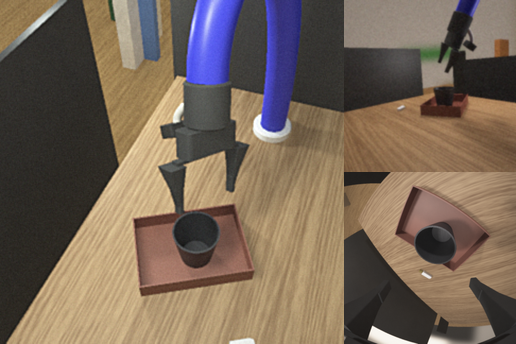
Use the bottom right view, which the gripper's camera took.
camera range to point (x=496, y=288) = 0.302 metres
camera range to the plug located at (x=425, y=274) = 0.348 metres
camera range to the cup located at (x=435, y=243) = 0.244 metres
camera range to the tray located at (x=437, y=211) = 0.207 metres
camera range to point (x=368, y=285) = 0.449 metres
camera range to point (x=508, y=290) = 0.285 metres
